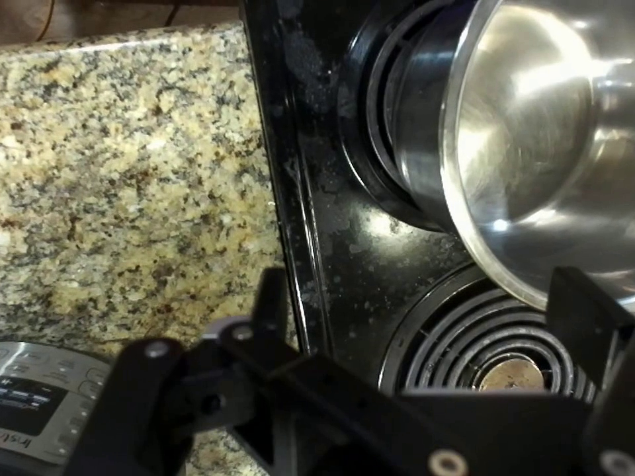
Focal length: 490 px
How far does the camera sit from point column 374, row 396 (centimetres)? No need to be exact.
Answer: 9
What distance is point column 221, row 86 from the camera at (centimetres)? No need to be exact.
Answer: 38
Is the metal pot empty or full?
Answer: The metal pot looks empty.
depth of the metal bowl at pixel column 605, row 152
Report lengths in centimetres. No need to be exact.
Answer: 34
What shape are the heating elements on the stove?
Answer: They are round spiral coils.
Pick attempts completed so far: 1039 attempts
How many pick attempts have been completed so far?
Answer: 1039 attempts have been completed so far.
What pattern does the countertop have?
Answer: Speckled, like granite
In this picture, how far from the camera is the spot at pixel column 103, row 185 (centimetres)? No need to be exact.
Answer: 38
